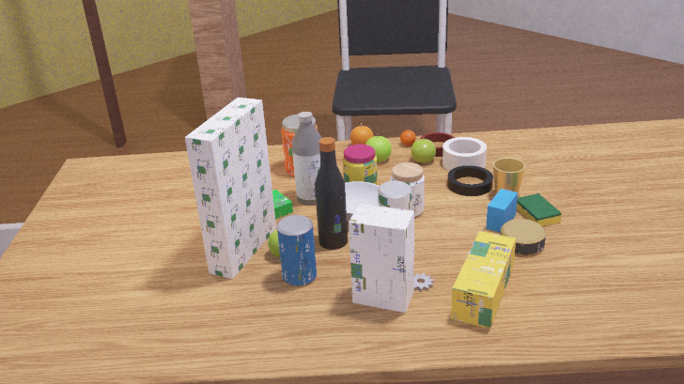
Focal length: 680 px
(1) In this picture, how far from the camera is point <521, 243>?
Solution: 1.31 m.
(2) How far is the can at <525, 236> from where the picture was taken?
Solution: 1.32 m.
(3) Along the viewing direction, how far away is the block at <501, 209>?
Solution: 1.37 m.
(4) Quick one: depth of the jar at <360, 164>?
Solution: 1.52 m.
(5) Which is further into the scene, point <467, 266> or point <411, 184>?
Solution: Point <411, 184>.
(6) the depth at point <499, 263>?
Solution: 1.20 m.
(7) How much distance separates the camera from point <672, 376>?
Solution: 1.87 m.
